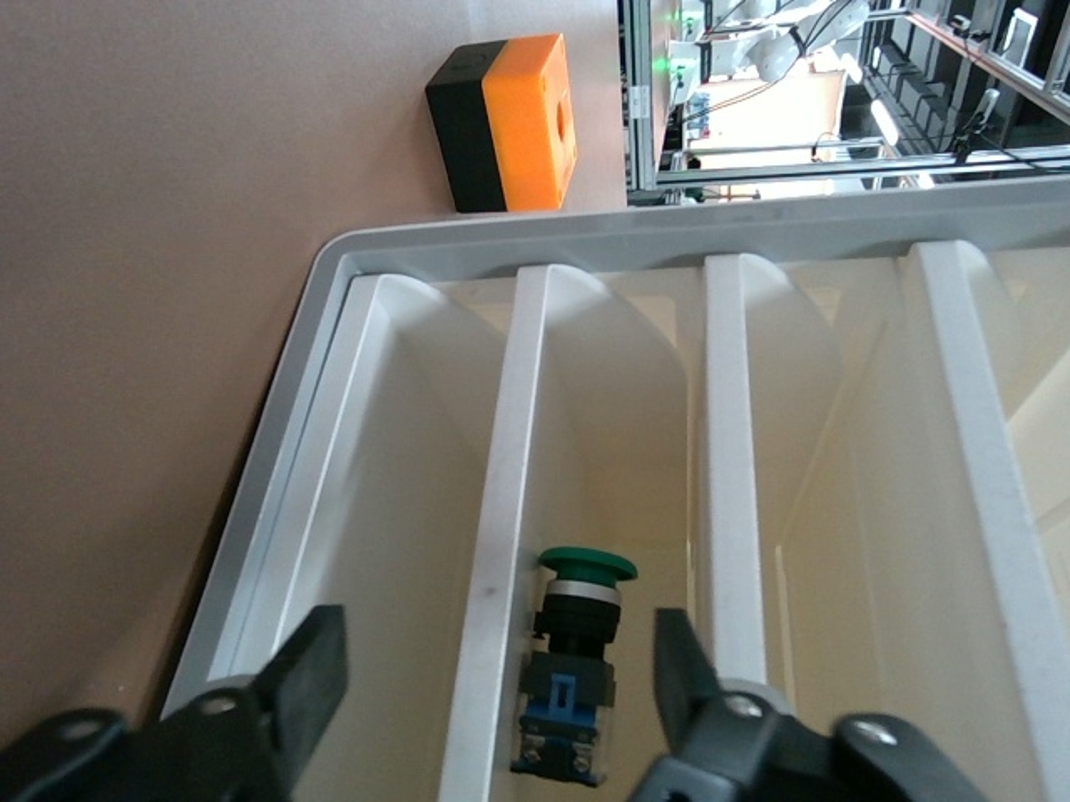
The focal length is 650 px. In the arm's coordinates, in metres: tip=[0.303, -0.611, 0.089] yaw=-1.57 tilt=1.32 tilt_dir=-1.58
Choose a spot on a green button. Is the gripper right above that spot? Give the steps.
Green button: pixel (574, 659)
Where the gripper would land: (240, 624)
Error right in the image ≈ 0.063 m
Error up in the image ≈ -0.033 m
Image right, in the arm's axes = (cos(yaw), sin(yaw)) = (cos(-1.57), sin(-1.57)) = (0.001, -1.000)
Image up, in the arm's axes = (-sin(yaw), cos(yaw)) = (1.000, 0.001)
Move = error right * image right + error up * image up = 0.063 * (0.001, -1.000) + (-0.033) * (1.000, 0.001) = (-0.033, -0.063) m
Goal = tip + move = (0.303, -0.611) + (-0.033, -0.063) = (0.270, -0.674) m
Length of the move = sqrt((-0.033)^2 + (-0.063)^2) = 0.071 m
Lined up (within 0.02 m)? 0.071 >= 0.02, so no
